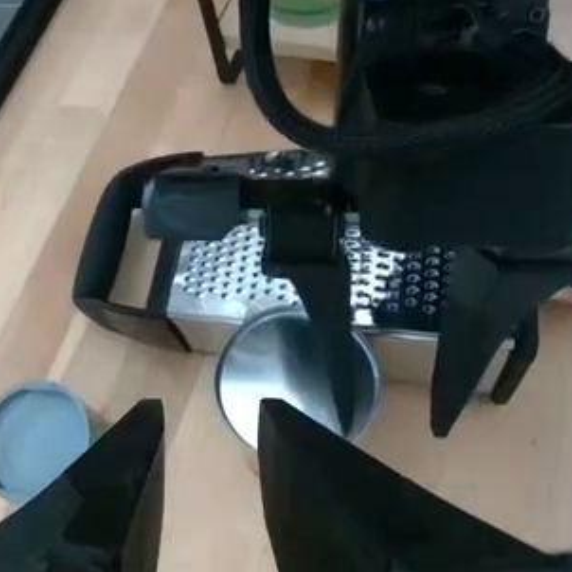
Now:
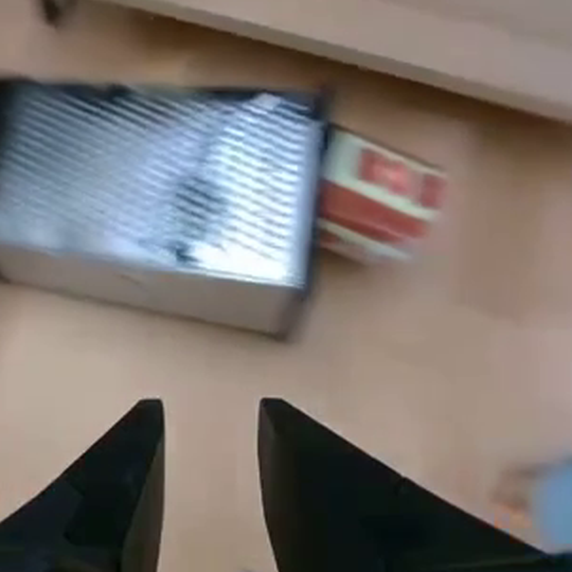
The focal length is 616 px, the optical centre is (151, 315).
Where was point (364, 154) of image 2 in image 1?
out of view
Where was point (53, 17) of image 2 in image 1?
[231, 76]
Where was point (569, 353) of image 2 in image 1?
out of view
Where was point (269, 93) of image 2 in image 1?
hidden
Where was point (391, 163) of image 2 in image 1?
out of view
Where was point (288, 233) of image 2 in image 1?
hidden
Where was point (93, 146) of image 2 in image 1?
hidden
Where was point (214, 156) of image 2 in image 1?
hidden
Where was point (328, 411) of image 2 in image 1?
[547, 469]
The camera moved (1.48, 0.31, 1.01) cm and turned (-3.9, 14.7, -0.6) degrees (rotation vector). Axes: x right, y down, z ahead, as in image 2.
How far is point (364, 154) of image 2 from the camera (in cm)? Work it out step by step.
In image 1: out of view, so can't triangulate
Estimated depth ≈ 31.0 cm
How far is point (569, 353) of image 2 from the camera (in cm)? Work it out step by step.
In image 1: out of view, so can't triangulate
Estimated depth ≈ 34.1 cm
